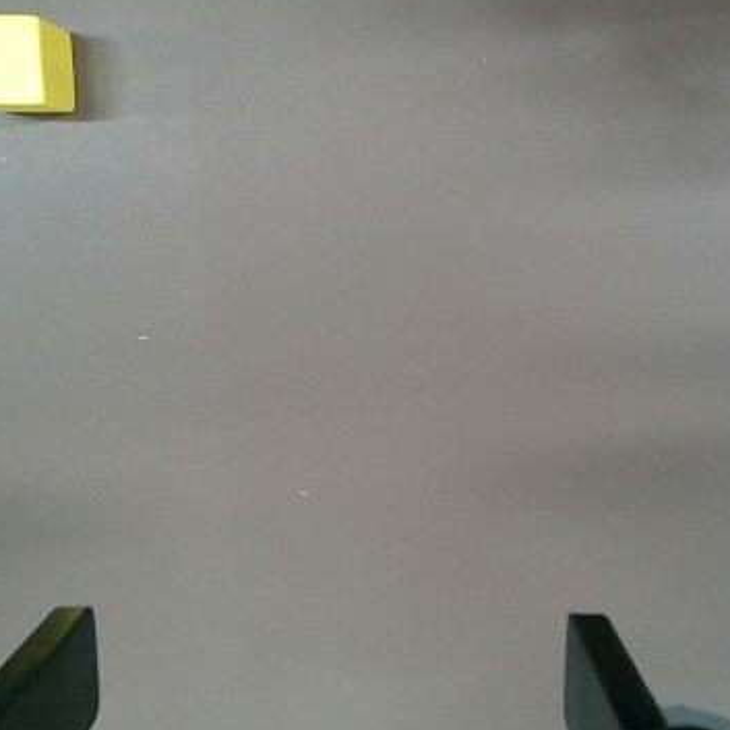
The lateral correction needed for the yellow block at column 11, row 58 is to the left.
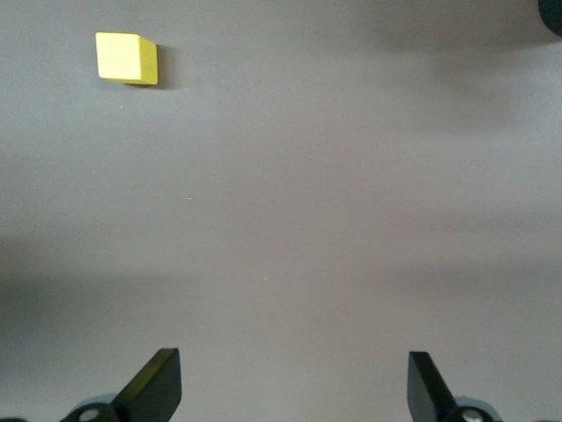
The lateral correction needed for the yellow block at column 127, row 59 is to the left.
